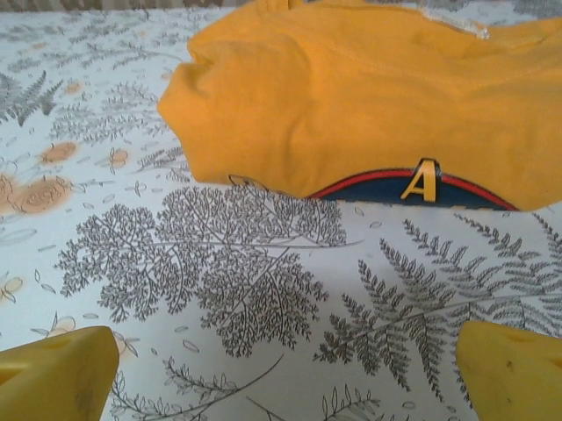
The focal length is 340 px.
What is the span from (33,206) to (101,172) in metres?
0.043

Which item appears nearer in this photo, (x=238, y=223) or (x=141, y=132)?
(x=238, y=223)

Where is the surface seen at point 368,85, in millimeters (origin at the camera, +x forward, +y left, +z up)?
(181, -45, 66)

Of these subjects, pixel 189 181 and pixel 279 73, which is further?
pixel 189 181

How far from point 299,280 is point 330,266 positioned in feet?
0.059

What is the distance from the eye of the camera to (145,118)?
9.99 inches

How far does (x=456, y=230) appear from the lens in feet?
0.607

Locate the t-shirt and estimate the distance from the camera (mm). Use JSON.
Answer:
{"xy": [351, 96], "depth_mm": 178}

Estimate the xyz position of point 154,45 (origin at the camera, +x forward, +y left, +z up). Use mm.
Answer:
(322, 123, 156)

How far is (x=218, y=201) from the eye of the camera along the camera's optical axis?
203mm

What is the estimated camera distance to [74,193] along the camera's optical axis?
0.212 meters

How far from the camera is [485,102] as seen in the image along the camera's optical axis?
0.174 meters

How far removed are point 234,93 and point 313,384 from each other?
142 mm

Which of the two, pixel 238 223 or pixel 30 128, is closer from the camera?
pixel 238 223

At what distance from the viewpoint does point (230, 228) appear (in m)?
0.192

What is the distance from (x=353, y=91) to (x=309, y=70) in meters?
0.028

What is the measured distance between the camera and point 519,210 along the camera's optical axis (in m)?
0.186

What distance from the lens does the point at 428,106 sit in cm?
17.3
